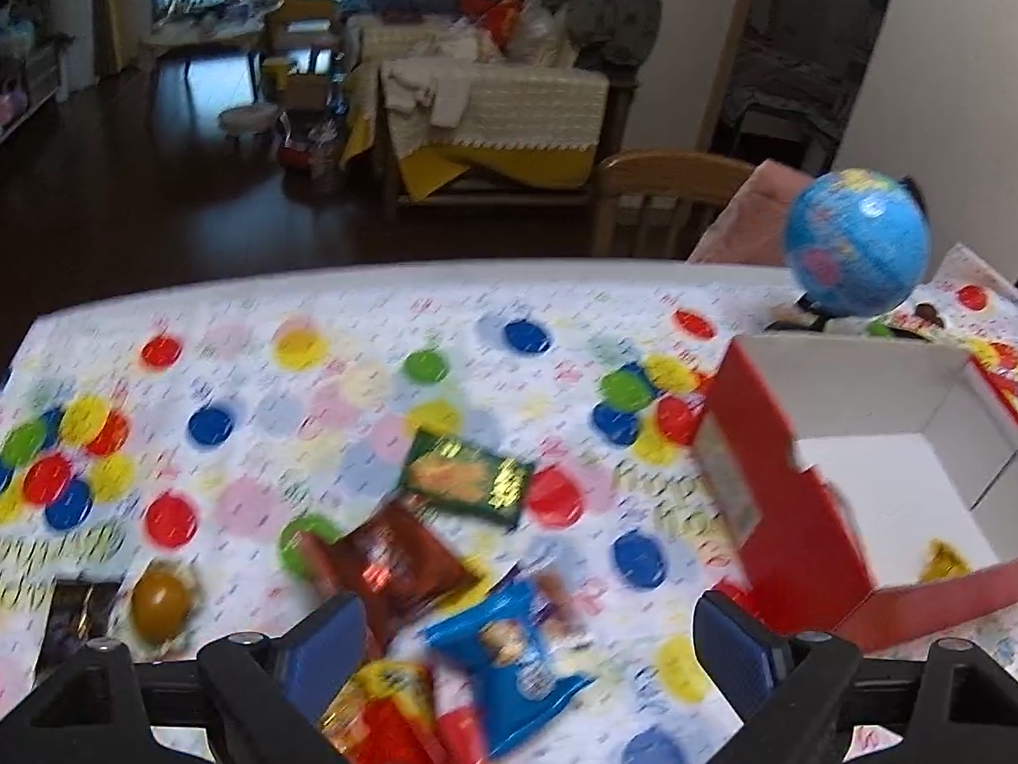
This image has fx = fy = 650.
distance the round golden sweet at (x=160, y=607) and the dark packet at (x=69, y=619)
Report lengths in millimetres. approx. 61 millimetres
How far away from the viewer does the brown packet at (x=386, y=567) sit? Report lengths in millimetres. approx. 339 millimetres
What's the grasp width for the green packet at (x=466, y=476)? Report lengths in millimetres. approx. 50 millimetres
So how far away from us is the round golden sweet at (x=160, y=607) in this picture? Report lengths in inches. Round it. approx. 13 inches
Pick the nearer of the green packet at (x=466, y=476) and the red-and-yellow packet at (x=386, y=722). the red-and-yellow packet
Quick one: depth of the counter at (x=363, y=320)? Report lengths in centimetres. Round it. approx. 56 centimetres
